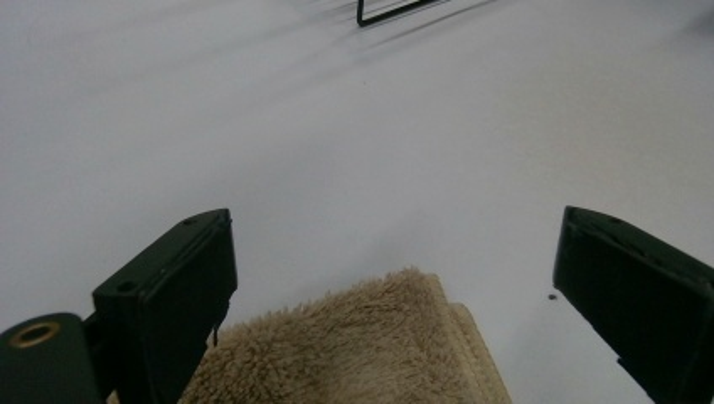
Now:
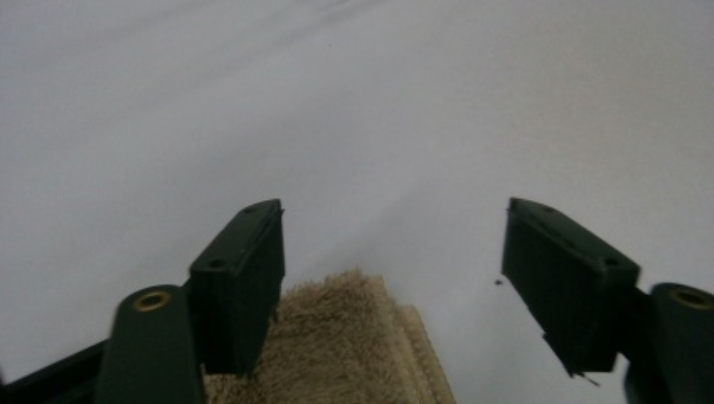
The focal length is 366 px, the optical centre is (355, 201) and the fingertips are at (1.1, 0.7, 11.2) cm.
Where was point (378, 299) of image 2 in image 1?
[435, 293]
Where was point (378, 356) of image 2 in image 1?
[437, 343]
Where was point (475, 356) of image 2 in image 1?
[526, 356]
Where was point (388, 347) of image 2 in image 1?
[446, 335]
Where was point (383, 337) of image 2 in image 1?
[441, 326]
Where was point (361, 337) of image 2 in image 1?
[421, 327]
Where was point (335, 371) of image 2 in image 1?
[400, 357]
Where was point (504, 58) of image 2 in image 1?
[515, 99]
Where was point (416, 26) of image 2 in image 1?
[437, 70]
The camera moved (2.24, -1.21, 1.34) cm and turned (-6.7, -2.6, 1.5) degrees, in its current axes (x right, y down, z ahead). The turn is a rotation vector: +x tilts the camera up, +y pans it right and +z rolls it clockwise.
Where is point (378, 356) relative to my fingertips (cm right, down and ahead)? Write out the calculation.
Match in image 1: (437, 343)
Lens distortion: small
With the camera's turn undone = (437, 343) rotated by (6.7, 2.6, -1.5) degrees = (454, 295)
Parallax in x = 454 - 378 = 76 px
Pixels from centre = 454 - 355 = 99 px
Depth = (focal length * move right - pixels from centre * move ahead) / parallax = (366 * 2.24 - 99 * 1.34) / 76 = (819.84 - 132.66) / 76 = 687.18 / 76 = 9.0 cm
Right of the camera = (x - centre x) * depth / focal length = (378 - 355) * 9.0 / 366 = 0.6 cm
Down from the camera = (y - centre y) * depth / focal length = (356 - 201) * 9.0 / 366 = 3.8 cm
From the fingertips = (right, down, depth) - fingertips = (0.6, 3.8, 9.0) - (1.1, 0.7, 11.2) = (-0.5, 3.1, -2.2) cm
Between the fingers? no
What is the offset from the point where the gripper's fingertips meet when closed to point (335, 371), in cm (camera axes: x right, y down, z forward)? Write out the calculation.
Match in image 1: (400, 357)
Lens distortion: small
With the camera's turn undone = (400, 357) rotated by (6.7, 2.6, -1.5) degrees = (418, 308)
Parallax in x = 418 - 335 = 83 px
Pixels from centre = 418 - 355 = 63 px
Depth = (focal length * move right - pixels from centre * move ahead) / parallax = (366 * 2.24 - 63 * 1.34) / 83 = (819.84 - 84.42) / 83 = 735.42 / 83 = 8.9 cm
Right of the camera = (x - centre x) * depth / focal length = (335 - 355) * 8.9 / 366 = -0.5 cm
Down from the camera = (y - centre y) * depth / focal length = (371 - 201) * 8.9 / 366 = 4.1 cm
From the fingertips = (right, down, depth) - fingertips = (-0.5, 4.1, 8.9) - (1.1, 0.7, 11.2) = (-1.6, 3.4, -2.3) cm
Between the fingers? no
